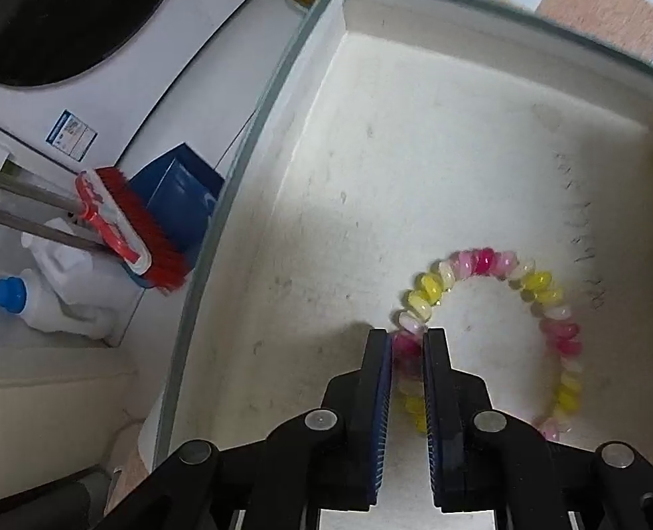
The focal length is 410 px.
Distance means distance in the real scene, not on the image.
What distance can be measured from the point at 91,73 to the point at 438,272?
73.0 cm

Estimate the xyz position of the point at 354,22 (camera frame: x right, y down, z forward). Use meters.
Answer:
(0.008, -0.097, 0.144)

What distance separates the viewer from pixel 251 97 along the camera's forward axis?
2.621ft

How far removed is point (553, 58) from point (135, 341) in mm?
843

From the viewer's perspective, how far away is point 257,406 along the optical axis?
0.138m

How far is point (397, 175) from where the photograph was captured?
0.140 meters

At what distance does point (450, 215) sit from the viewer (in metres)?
0.135

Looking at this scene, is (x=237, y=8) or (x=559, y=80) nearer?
(x=559, y=80)

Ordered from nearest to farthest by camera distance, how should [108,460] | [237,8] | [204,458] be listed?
[204,458]
[108,460]
[237,8]

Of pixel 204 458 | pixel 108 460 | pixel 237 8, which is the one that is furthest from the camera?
pixel 237 8

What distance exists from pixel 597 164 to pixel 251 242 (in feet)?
0.433

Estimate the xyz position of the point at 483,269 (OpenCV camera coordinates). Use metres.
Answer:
(0.052, 0.002, 0.129)

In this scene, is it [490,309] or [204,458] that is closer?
[204,458]

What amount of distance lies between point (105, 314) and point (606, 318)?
2.706ft

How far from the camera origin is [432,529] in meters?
0.121

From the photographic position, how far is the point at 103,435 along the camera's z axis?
2.354 ft

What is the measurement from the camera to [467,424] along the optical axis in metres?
0.079

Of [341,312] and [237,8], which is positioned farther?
[237,8]

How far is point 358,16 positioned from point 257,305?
0.116 metres

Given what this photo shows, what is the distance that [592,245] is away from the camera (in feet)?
0.409

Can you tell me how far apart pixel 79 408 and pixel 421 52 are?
2.455 ft

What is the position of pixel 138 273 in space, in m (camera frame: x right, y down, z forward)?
(-0.294, 0.017, 0.589)

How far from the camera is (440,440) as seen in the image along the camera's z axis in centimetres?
7.6
